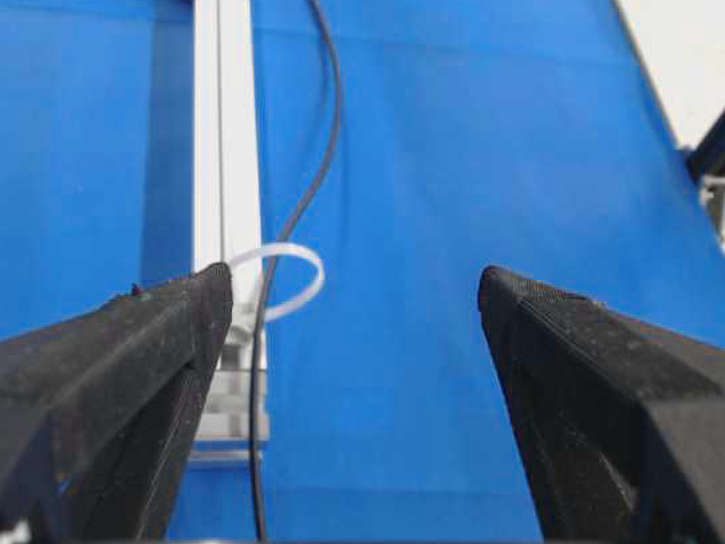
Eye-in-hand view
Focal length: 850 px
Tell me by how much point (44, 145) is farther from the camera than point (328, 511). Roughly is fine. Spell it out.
Eight centimetres.

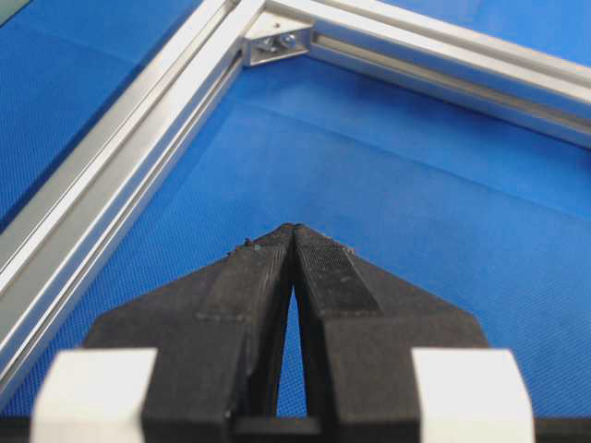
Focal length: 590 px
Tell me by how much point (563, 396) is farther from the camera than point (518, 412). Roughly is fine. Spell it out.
Seventeen centimetres.

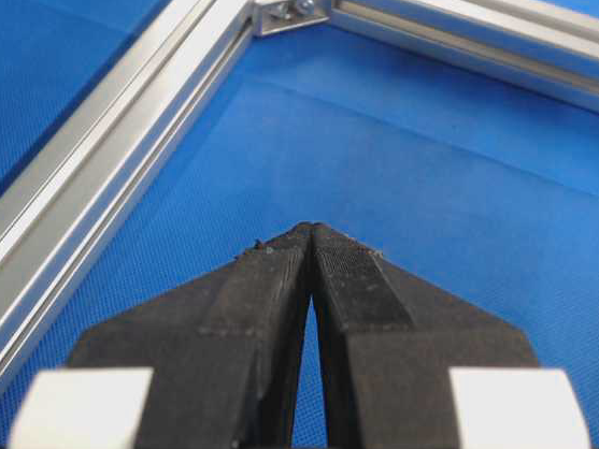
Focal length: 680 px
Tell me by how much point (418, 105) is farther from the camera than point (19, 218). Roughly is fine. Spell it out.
Eight centimetres.

